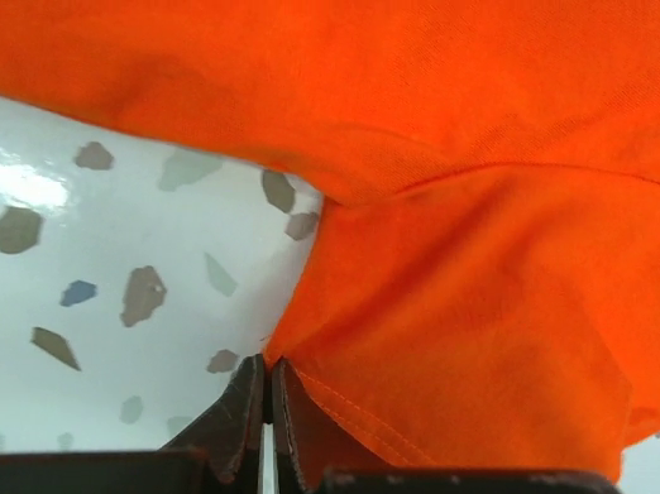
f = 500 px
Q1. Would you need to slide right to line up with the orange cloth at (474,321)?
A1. Yep

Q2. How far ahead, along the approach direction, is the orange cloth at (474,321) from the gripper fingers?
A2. 1.5 cm

